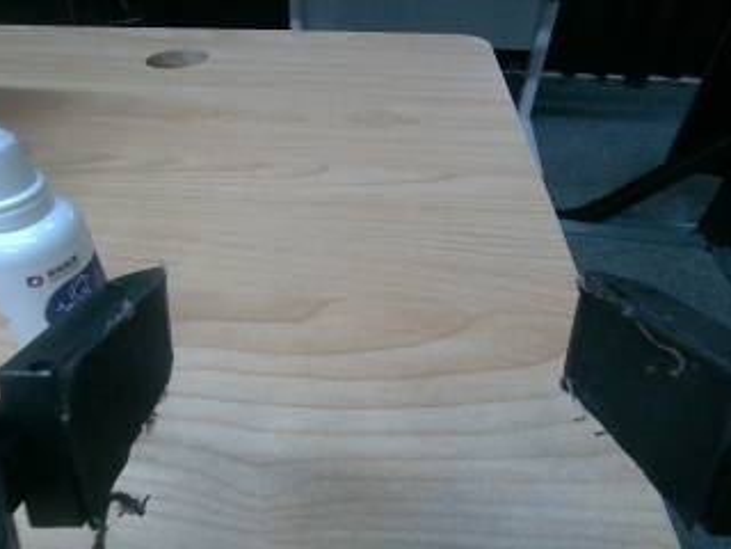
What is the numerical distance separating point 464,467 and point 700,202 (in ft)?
4.98

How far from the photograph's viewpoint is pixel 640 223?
4.271 feet

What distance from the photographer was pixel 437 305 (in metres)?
0.18

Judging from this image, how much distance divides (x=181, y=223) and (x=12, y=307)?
0.10 m

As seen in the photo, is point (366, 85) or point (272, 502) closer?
point (272, 502)

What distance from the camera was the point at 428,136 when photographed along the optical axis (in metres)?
0.29

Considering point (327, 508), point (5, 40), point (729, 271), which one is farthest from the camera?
point (729, 271)

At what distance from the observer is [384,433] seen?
0.14 m

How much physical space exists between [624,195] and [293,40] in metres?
1.06

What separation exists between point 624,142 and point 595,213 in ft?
1.85

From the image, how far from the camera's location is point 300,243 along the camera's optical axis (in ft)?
0.68

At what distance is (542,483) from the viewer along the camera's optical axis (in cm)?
13.5

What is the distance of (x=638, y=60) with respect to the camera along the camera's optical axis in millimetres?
2008

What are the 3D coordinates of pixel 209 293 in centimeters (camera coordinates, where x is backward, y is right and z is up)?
(-18.2, -5.9, -0.7)

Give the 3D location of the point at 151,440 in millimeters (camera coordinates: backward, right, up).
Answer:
(-136, -61, -47)

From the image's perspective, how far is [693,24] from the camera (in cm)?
191.5

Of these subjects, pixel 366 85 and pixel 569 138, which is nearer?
pixel 366 85

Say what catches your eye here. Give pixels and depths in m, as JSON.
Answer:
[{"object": "bottle", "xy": [26, 243], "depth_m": 0.119}]
